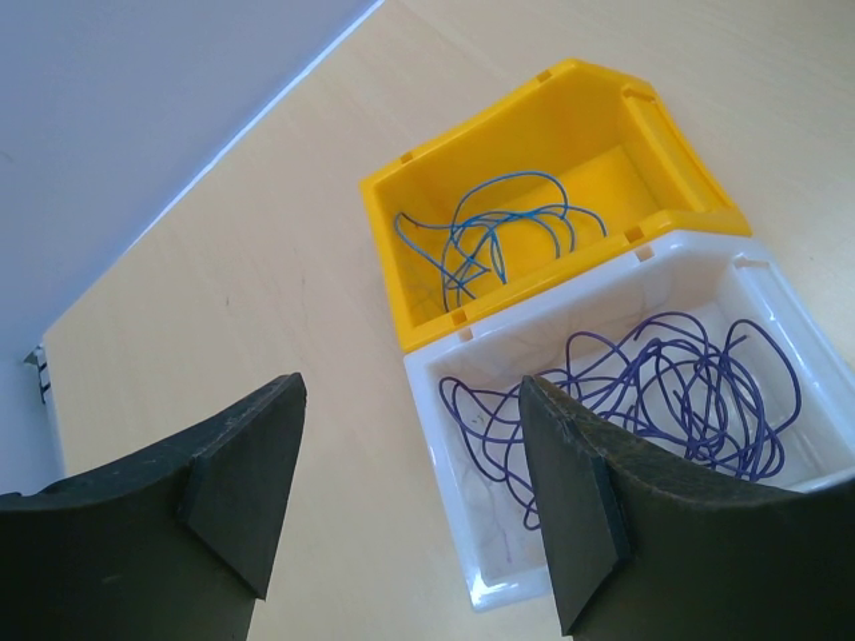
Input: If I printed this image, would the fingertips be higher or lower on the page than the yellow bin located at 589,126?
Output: lower
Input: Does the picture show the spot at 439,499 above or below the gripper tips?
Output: below
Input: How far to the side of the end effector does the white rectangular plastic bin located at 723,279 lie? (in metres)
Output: right: 0.149 metres
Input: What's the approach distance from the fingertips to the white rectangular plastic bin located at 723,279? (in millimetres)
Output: 96 millimetres
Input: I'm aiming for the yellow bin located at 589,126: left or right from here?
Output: right
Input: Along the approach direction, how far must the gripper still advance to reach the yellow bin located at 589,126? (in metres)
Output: 0.212 metres
